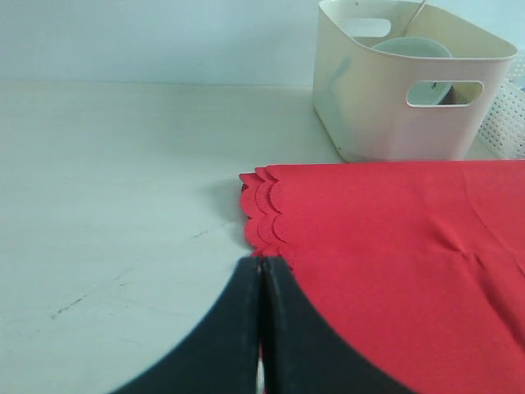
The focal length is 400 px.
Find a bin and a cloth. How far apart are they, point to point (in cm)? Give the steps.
Bin: at (385, 115), depth ≈ 42.2 cm
Cloth: at (394, 246), depth ≈ 37.0 cm
Offset in the image plane ≈ 12.8 cm
Depth offset = 42.2 - 37.0 = 5.2 cm
Straight-line distance = sqrt(offset in the image plane^2 + depth offset^2) = sqrt(12.8^2 + 5.2^2) = 13.8 cm
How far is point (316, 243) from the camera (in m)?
0.369
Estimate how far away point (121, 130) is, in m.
0.525
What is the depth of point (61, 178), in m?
0.437
